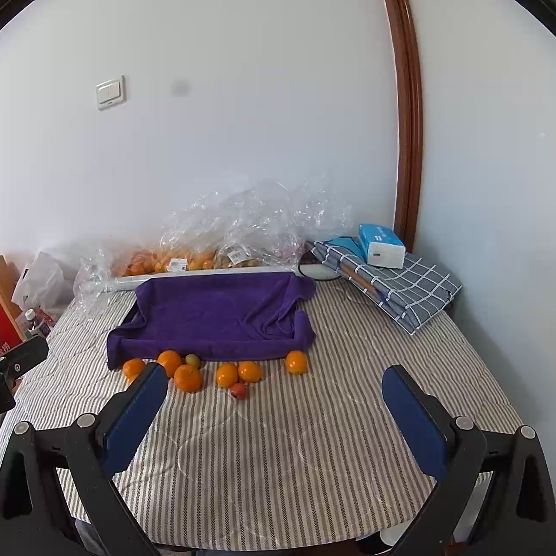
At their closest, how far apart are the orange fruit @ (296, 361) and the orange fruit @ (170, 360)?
16 cm
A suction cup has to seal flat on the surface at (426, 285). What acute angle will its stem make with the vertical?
7 degrees
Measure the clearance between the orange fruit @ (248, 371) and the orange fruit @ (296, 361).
4 cm
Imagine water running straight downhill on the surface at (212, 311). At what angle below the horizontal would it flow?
3 degrees
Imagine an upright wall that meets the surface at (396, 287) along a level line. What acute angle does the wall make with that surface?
72 degrees
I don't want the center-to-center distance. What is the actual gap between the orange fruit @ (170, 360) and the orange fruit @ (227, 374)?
6 cm
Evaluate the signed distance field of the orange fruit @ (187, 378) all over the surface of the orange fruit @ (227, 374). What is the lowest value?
2 cm
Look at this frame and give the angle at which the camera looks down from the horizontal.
31 degrees
